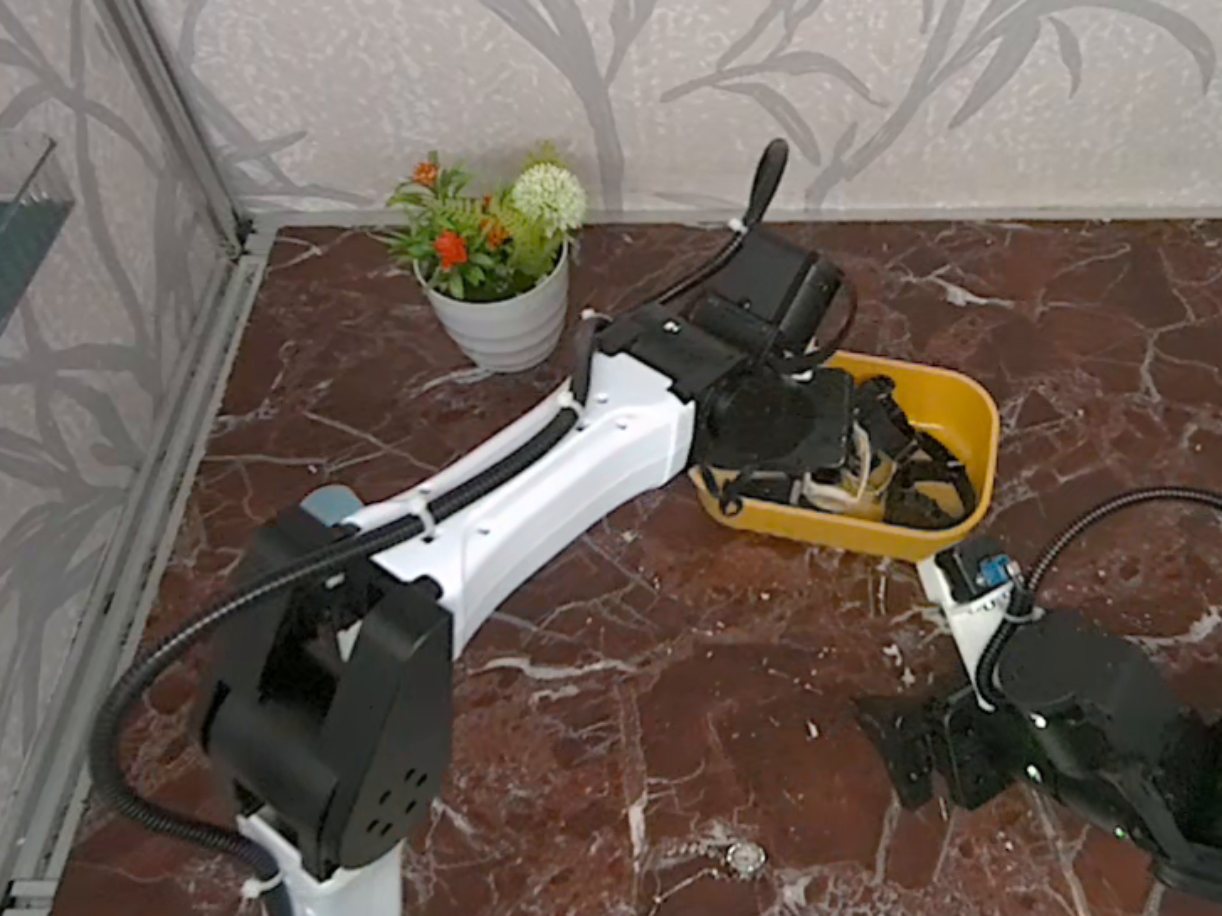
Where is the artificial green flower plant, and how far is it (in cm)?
(471, 242), 100.5 cm
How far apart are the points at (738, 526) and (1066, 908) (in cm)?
36.5
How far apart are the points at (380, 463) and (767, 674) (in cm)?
38.2
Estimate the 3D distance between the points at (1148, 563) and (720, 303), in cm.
48.5
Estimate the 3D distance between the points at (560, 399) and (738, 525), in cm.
42.9
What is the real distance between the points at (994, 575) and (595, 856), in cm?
37.0
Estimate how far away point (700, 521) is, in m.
1.01
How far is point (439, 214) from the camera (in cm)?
99.3
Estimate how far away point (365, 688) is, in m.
0.47
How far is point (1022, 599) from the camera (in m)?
0.67
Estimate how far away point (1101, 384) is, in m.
1.10
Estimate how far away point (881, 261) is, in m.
1.20
